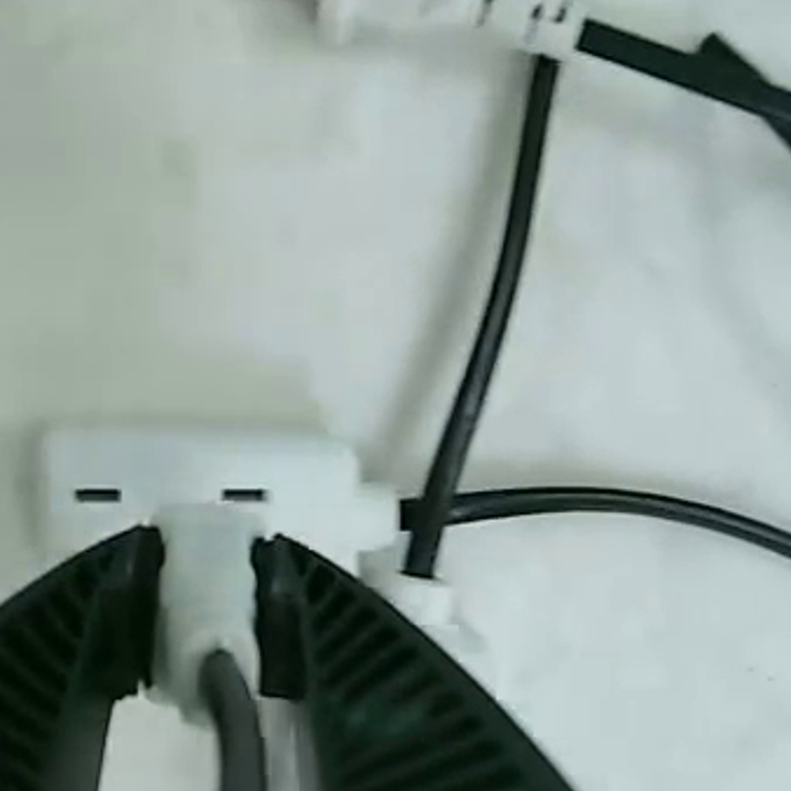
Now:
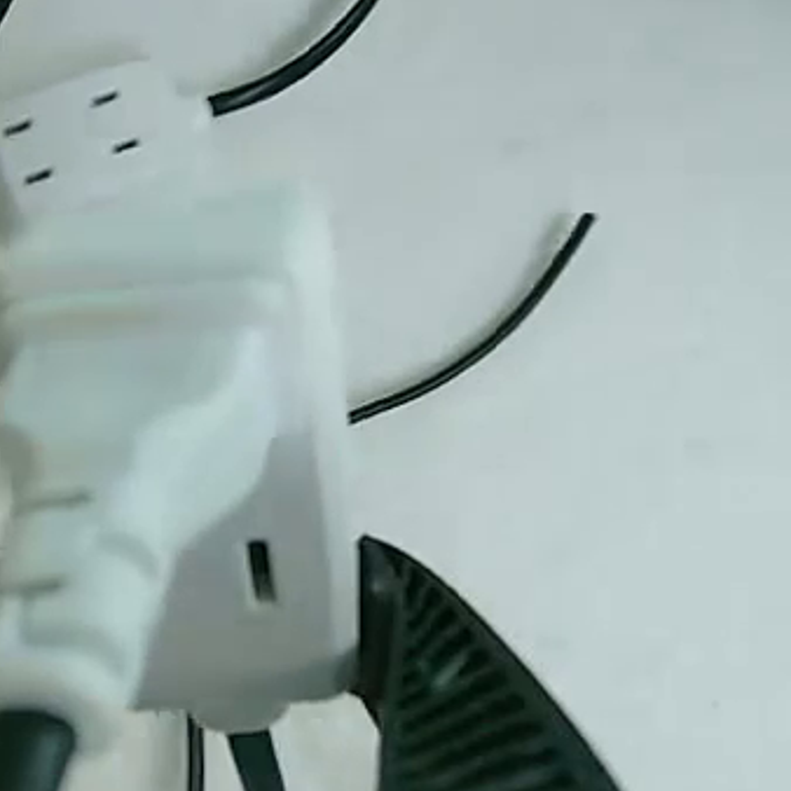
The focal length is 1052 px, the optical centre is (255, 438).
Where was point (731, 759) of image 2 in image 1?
out of view
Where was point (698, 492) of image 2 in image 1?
out of view
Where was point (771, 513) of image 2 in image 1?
out of view
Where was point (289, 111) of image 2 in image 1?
out of view
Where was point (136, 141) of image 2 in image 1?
out of view
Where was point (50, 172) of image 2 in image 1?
out of view
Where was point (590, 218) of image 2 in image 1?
out of view
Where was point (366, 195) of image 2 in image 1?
out of view
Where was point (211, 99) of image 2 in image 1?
out of view
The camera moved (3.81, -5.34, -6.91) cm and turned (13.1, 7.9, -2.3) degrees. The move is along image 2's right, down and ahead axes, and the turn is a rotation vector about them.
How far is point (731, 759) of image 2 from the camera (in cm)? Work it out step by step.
Same point in image 1: out of view, so can't triangulate
Estimated depth ≈ 27.6 cm
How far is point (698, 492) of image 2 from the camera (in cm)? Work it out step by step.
Same point in image 1: out of view, so can't triangulate
Estimated depth ≈ 28.3 cm
